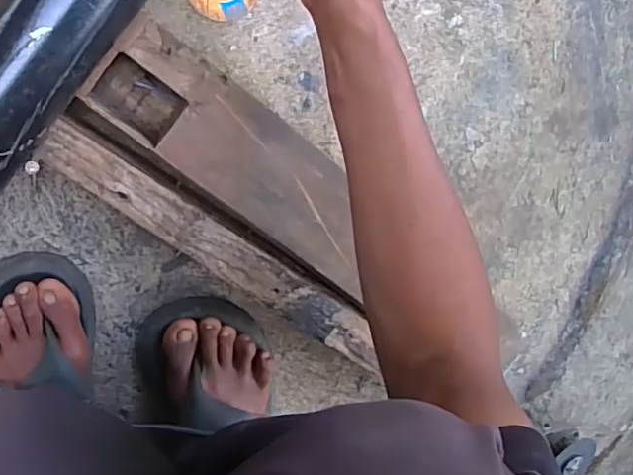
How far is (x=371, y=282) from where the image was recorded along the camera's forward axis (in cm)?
37.0

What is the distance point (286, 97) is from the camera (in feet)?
1.547

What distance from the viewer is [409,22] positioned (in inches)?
19.06

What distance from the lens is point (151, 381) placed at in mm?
493

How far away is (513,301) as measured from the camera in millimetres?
616

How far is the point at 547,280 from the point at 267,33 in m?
0.392

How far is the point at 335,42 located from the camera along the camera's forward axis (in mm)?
332

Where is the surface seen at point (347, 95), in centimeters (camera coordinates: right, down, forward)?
(1.9, -7.9, 34.2)

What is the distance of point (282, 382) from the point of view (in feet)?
1.838

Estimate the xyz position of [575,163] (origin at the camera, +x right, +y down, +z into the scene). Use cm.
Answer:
(27.2, -6.4, 58.5)

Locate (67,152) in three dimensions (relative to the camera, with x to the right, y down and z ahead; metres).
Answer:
(-0.165, -0.056, 0.379)

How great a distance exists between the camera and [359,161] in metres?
0.354

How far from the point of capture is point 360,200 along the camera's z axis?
1.194 ft

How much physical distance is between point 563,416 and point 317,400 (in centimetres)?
35.1
